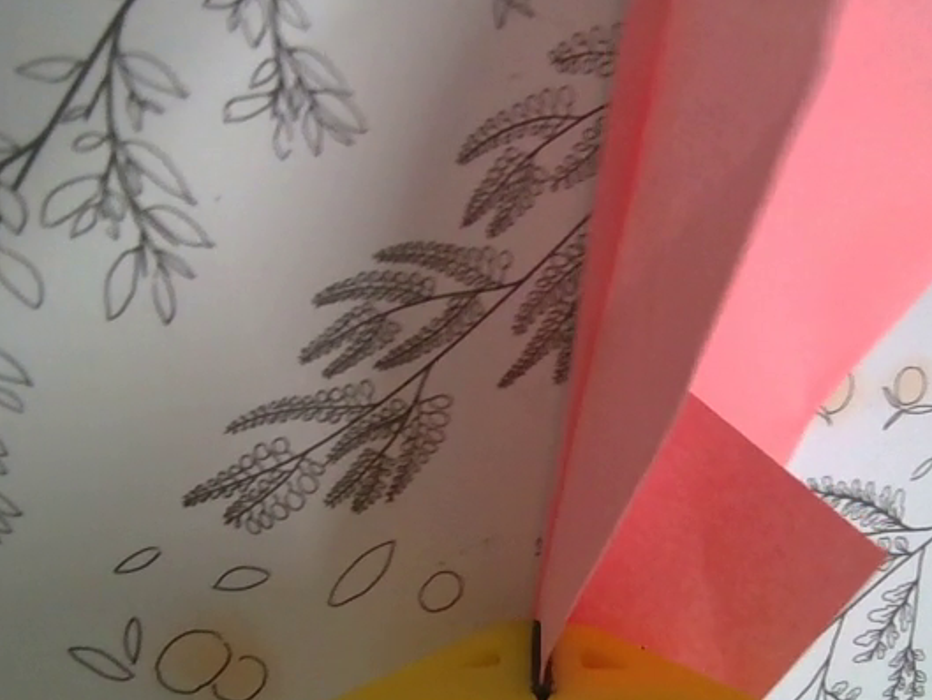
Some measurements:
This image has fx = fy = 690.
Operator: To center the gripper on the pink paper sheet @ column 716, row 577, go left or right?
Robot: right
